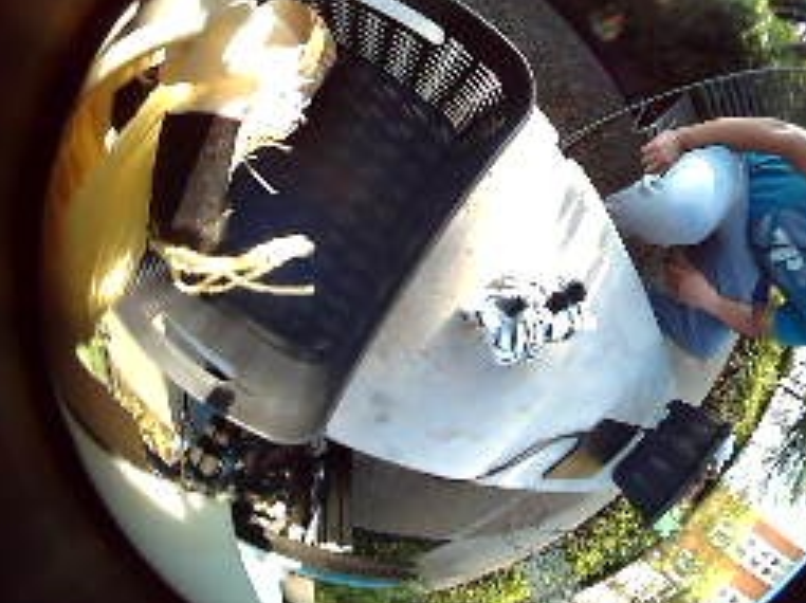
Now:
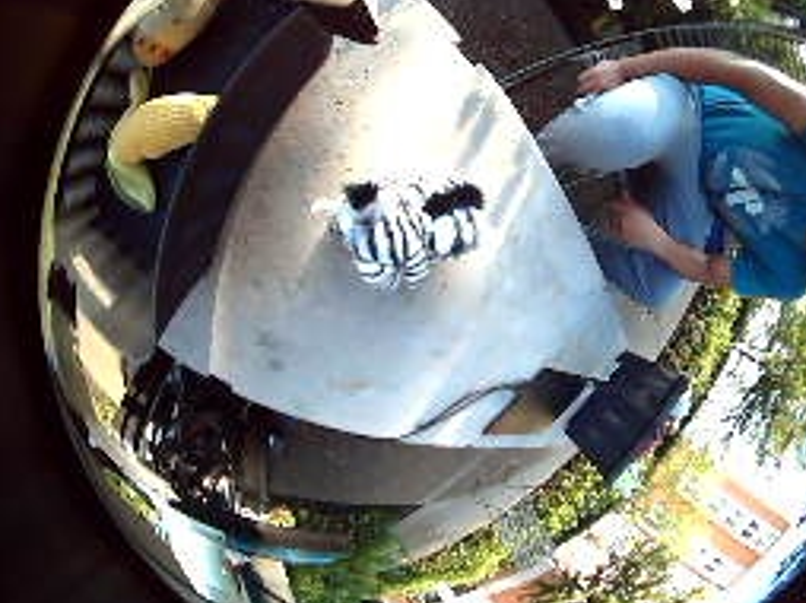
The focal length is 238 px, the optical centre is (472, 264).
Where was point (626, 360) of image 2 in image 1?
[675, 408]
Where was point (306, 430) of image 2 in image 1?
[353, 460]
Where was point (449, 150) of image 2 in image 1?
[550, 242]
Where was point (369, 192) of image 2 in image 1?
[519, 304]
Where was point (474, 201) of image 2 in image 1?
[581, 297]
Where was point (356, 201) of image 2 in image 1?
[510, 311]
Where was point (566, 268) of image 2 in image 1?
[632, 331]
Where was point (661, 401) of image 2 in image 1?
[706, 446]
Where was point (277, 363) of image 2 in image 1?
[383, 416]
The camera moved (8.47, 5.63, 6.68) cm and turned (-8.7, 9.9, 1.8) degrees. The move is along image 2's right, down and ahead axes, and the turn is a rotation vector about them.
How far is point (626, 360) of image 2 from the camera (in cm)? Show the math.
Match in image 1: (675, 408)
Lens distortion: too large to triangulate
Depth by eye ~ 81.5 cm
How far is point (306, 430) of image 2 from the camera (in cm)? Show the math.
Match in image 1: (353, 460)
Lens distortion: too large to triangulate
Depth by eye ~ 83.2 cm
